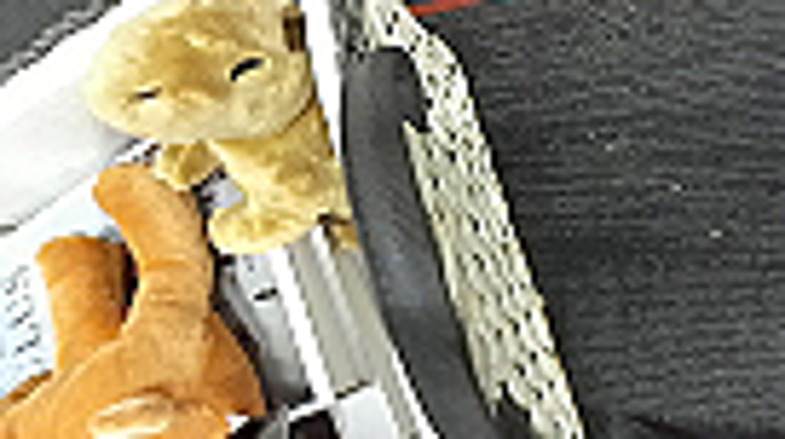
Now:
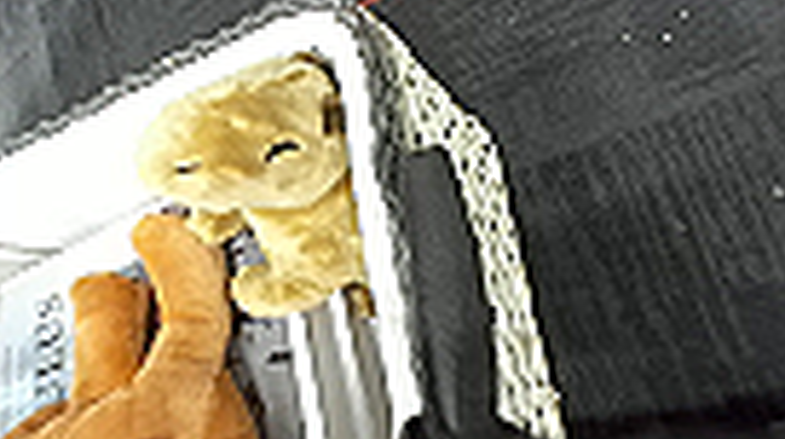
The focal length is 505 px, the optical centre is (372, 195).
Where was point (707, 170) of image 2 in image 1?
out of view
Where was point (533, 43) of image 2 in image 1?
[640, 201]
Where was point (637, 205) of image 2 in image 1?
out of view
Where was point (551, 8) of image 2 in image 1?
[691, 154]
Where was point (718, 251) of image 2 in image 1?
out of view
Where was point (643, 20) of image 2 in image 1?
out of view
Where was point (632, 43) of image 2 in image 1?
out of view
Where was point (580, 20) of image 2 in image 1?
[739, 196]
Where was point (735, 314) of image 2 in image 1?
out of view
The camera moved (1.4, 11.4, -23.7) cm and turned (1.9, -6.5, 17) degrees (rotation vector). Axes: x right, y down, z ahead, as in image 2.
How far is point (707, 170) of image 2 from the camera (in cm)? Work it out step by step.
Match in image 1: out of view, so can't triangulate
Depth ≈ 42.2 cm
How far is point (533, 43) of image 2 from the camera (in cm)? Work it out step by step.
Match in image 1: (640, 201)
Lens distortion: small
Corrected for the turn = (640, 201) rotated by (-1.9, 6.5, -17) degrees = (709, 126)
Shift in x = 709 - 533 = 176 px
Pixels from centre = 709 - 372 = 337 px
Depth = (focal length * move right - pixels from centre * move ahead) / shift = (505 * 1.4 - 337 * (-23.7)) / 176 = (707 - (-7986.9)) / 176 = 8693.9 / 176 = 49.4 cm
